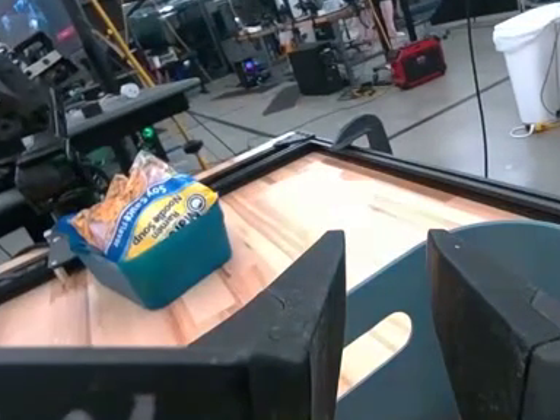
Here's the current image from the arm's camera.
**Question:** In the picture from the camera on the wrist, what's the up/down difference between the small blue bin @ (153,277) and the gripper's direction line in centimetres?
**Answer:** 21.9 down

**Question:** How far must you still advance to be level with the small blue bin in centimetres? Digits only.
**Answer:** 31.1

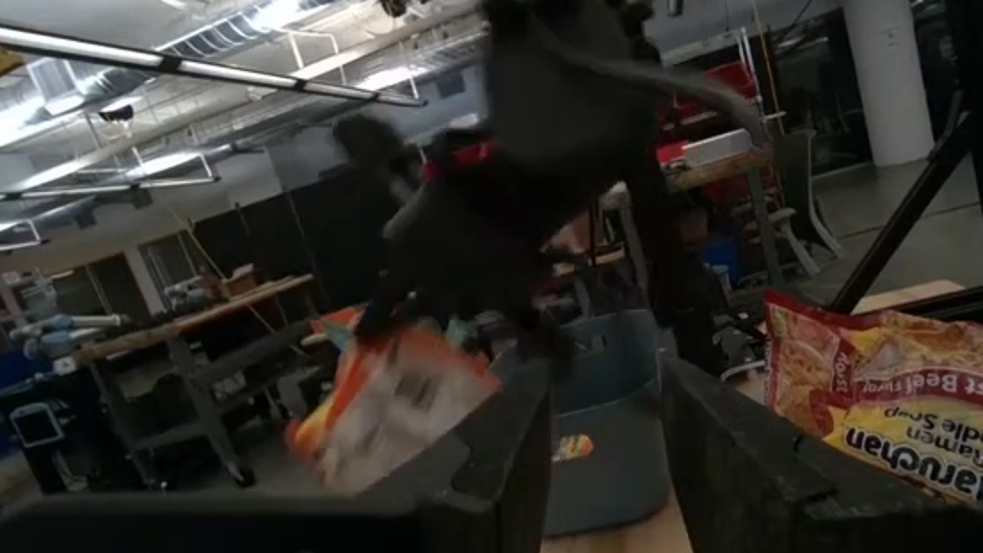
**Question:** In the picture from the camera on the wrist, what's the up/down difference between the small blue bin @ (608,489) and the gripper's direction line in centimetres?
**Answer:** 26.8 down

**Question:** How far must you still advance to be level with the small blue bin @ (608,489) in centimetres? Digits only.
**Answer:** 30.2

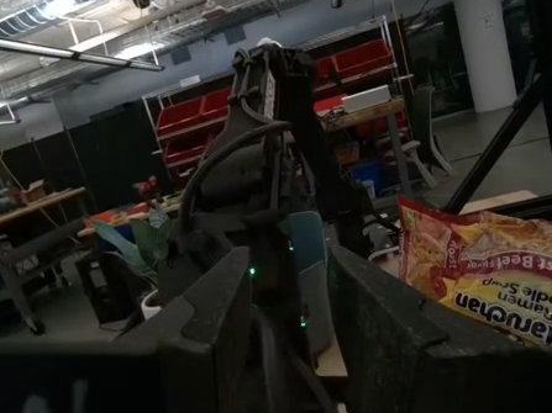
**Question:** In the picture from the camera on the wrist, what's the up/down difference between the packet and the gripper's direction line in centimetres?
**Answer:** 10.2 down

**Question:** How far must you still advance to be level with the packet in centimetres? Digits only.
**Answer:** 16.5

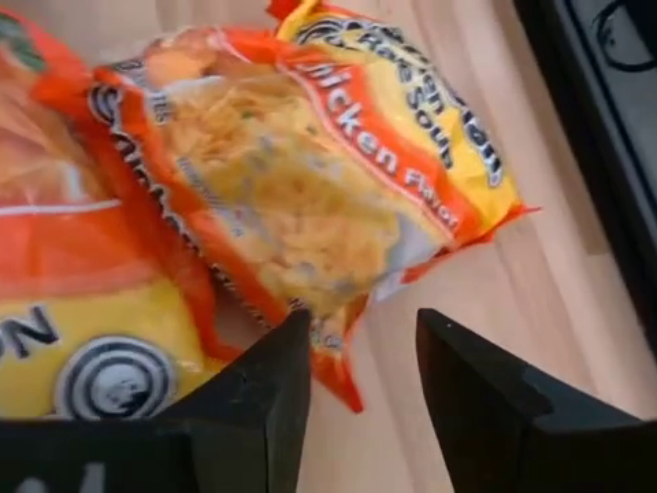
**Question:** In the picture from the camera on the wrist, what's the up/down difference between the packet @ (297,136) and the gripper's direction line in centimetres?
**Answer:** 4.4 up

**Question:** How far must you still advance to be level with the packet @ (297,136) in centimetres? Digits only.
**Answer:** 1.3

